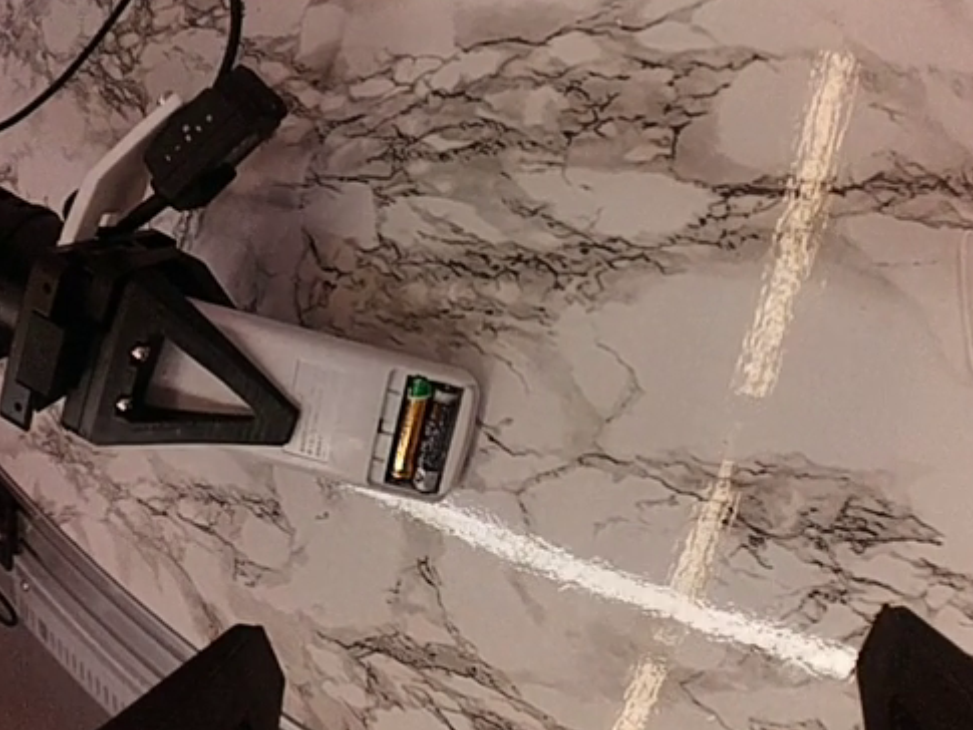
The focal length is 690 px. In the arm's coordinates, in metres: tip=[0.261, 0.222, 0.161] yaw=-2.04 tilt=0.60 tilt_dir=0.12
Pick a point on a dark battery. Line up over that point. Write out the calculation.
Dark battery: pixel (442, 414)
Spot straight below the gripper: (718, 472)
Offset right in the image ≈ -0.101 m
Offset up in the image ≈ 0.020 m
Image right, in the arm's axes = (cos(yaw), sin(yaw)) = (cos(-2.04), sin(-2.04)) = (-0.452, -0.892)
Image up, in the arm's axes = (-sin(yaw), cos(yaw)) = (0.892, -0.452)
Move = offset right × image right + offset up × image up = -0.101 × (-0.452, -0.892) + 0.020 × (0.892, -0.452) = (0.063, 0.081) m
New position = tip + move = (0.261, 0.222) + (0.063, 0.081) = (0.324, 0.303) m
Length of the move = √(0.063² + 0.081²) = 0.103 m
Already lined up (within 0.02 m)? 0.103 ≥ 0.02, so no
